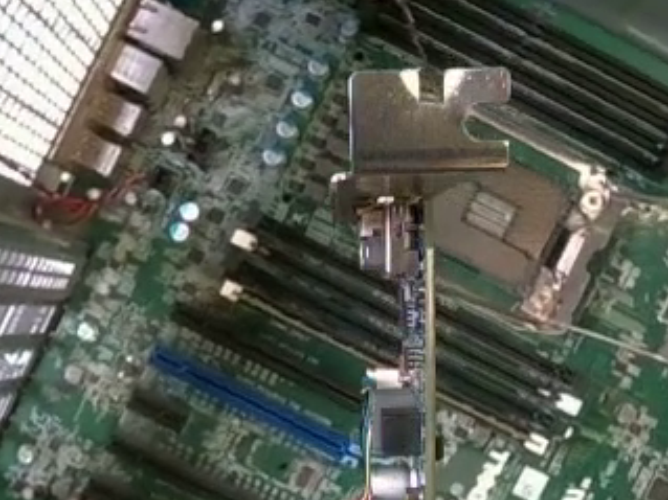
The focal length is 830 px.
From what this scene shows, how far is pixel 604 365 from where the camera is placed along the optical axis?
0.345 m

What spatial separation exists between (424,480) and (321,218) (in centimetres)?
21.8

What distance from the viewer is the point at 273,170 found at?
13.80 inches

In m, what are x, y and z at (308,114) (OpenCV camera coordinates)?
(-0.010, -0.056, 0.352)

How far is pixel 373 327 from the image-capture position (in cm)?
34.3

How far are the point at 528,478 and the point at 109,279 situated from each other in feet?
0.642

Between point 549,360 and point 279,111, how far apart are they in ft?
0.500

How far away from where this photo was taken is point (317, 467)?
341mm

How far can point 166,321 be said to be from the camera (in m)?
0.345

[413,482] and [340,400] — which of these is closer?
[413,482]

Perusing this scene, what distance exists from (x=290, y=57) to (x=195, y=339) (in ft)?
0.408

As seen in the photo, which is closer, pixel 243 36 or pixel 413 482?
pixel 413 482

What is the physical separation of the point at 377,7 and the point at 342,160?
64 millimetres

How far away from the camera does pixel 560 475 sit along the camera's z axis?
341 mm

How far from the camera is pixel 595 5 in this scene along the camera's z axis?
348 millimetres

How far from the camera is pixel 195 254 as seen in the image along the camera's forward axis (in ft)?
1.140

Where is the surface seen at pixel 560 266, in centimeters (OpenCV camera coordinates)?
(9.3, 0.7, 34.2)

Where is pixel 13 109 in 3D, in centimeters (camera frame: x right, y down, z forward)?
(-10.3, -4.5, 27.1)

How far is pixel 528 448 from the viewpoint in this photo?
34.2 cm

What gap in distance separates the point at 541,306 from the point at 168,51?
17.9cm
